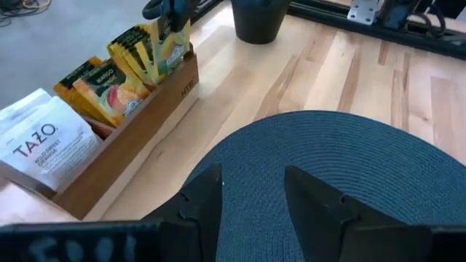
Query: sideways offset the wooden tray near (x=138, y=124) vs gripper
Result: left by 12.0 cm
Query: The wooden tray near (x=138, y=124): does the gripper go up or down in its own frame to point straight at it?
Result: down
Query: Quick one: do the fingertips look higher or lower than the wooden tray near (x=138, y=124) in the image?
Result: lower
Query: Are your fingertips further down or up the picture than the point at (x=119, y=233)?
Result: up
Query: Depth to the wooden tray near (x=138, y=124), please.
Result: about 26.7 cm
